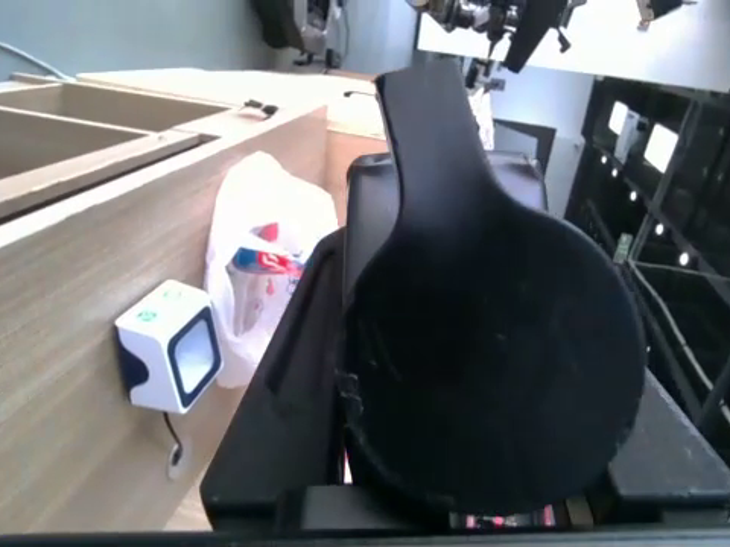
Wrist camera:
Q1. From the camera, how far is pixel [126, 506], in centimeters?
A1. 59.8 centimeters

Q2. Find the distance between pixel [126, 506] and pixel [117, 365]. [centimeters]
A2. 19.6 centimeters

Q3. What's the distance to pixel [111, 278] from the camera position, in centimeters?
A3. 48.8 centimeters

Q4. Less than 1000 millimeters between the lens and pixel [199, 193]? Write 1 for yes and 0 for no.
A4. 1

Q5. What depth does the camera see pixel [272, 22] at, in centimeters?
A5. 200.0 centimeters

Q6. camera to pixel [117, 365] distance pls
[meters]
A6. 0.525 meters

